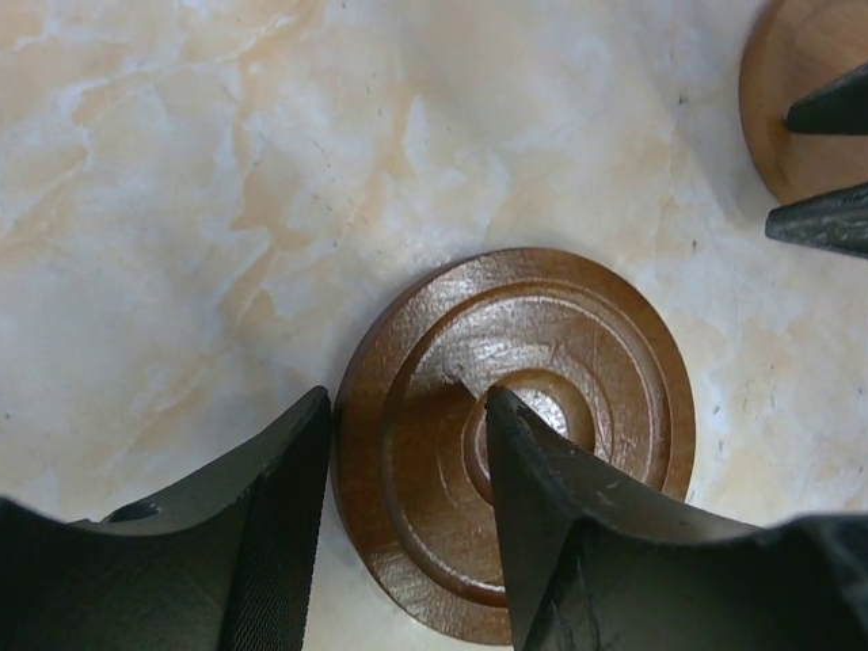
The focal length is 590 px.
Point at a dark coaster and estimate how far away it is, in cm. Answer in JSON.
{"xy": [581, 339], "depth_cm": 16.5}
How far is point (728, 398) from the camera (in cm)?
19.4
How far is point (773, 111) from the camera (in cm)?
19.2
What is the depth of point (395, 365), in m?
0.150
